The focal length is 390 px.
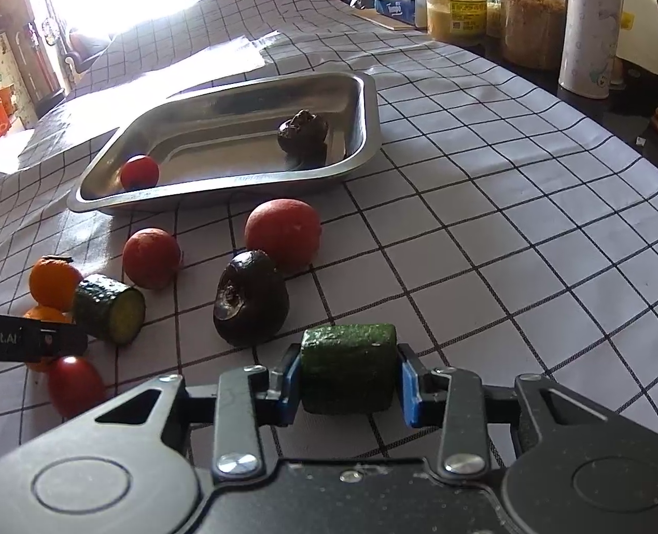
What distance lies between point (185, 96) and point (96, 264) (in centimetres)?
20.3

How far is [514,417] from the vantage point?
0.081 metres

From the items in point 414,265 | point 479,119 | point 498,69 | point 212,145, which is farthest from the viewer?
point 498,69

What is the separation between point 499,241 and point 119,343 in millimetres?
219

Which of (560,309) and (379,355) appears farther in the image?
(560,309)

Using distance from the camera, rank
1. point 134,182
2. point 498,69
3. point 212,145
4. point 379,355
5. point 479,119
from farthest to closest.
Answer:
point 498,69 > point 212,145 > point 479,119 > point 134,182 > point 379,355

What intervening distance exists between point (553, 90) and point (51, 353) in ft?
1.596

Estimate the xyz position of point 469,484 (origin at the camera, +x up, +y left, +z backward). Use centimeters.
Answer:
(-3.4, -2.1, -5.1)

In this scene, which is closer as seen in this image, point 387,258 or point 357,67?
point 387,258

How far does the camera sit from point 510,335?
16.6cm

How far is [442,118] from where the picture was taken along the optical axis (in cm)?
30.8

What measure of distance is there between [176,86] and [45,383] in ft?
1.324

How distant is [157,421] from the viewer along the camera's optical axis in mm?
68

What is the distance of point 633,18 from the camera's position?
286mm

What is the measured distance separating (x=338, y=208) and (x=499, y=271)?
0.106 metres

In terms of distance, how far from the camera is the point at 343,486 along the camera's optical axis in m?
0.052

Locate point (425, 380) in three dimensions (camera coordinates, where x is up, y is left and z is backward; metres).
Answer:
(-0.030, -0.025, -0.097)

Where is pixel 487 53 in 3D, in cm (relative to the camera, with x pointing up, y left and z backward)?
(27.8, -20.1, -41.7)

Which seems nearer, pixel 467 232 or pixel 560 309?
pixel 560 309

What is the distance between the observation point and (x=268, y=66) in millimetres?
426

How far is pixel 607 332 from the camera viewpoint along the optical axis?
0.154 metres

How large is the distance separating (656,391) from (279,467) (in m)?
0.178

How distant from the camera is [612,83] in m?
0.332
